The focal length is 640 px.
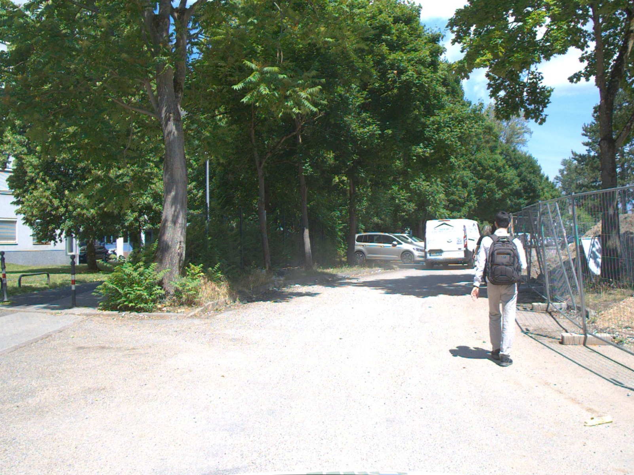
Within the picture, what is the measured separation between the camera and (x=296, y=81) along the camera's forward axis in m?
12.6

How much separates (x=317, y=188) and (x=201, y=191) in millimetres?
5017

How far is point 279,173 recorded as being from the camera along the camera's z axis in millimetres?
23919

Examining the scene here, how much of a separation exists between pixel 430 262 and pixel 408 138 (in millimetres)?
4930

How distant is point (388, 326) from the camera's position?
10837 mm

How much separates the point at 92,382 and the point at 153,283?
5.37 metres

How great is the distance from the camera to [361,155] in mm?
24614

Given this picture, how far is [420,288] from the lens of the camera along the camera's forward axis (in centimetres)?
1715

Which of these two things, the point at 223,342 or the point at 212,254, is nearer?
the point at 223,342

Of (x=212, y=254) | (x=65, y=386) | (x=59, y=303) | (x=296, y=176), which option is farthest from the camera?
(x=296, y=176)

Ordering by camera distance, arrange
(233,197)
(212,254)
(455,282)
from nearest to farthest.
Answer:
1. (212,254)
2. (455,282)
3. (233,197)

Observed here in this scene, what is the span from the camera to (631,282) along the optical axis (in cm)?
1309

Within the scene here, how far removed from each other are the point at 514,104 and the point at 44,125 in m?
11.6

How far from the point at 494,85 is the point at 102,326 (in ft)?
37.3

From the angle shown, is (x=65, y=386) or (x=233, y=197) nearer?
(x=65, y=386)

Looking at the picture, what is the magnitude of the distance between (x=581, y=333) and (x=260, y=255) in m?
12.8

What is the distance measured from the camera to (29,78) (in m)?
12.4

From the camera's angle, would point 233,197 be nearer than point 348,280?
No

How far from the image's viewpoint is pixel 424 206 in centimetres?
4939

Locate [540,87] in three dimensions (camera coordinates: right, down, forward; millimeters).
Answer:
(5761, -3687, 16435)

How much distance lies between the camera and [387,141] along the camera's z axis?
23.6 metres

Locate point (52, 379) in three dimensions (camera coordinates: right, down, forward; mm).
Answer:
(-2892, 1473, 7017)

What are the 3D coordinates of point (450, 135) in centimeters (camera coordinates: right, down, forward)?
(531, -385, 2531)
